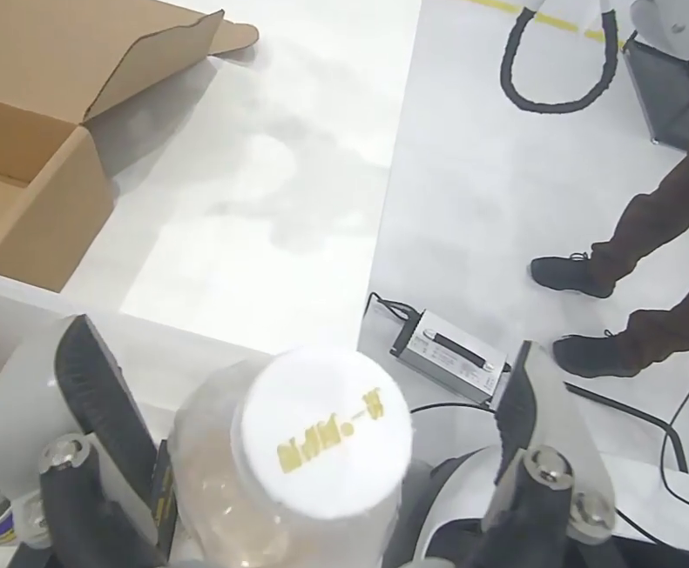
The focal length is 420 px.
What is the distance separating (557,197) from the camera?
1.57 meters

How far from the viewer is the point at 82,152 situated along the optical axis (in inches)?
9.30

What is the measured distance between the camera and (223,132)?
35.6 centimetres

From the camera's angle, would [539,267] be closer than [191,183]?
No

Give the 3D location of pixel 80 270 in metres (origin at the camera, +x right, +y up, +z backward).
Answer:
(-0.173, 0.010, -0.260)

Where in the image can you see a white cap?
[329,445]

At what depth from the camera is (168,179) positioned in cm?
31.7

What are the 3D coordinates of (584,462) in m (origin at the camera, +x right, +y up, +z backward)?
(0.051, -0.037, -0.087)

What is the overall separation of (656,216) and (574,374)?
0.44 meters

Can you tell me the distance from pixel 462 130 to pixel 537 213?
1.427 feet

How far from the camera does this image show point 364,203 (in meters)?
0.35

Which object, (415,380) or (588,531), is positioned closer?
(588,531)

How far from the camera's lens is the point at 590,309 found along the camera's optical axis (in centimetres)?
129.8

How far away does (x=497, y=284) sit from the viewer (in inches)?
50.50

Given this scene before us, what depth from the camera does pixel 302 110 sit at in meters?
0.39

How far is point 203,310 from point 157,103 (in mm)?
208

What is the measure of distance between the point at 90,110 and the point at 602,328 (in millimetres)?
1389

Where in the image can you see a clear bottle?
(233, 513)

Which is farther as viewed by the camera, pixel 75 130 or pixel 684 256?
pixel 684 256
